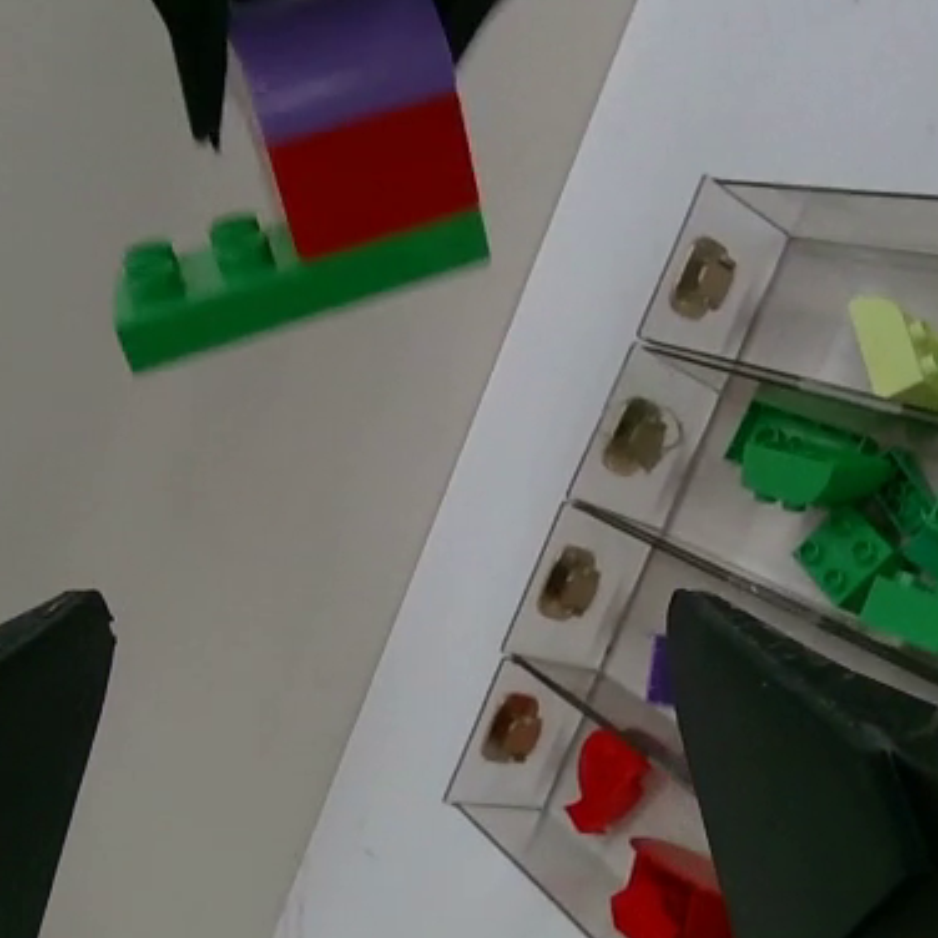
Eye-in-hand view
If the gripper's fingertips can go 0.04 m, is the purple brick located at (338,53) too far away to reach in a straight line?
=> Yes
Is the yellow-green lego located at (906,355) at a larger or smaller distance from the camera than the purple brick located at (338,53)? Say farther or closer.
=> Farther
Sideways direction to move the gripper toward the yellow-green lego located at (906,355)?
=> Right
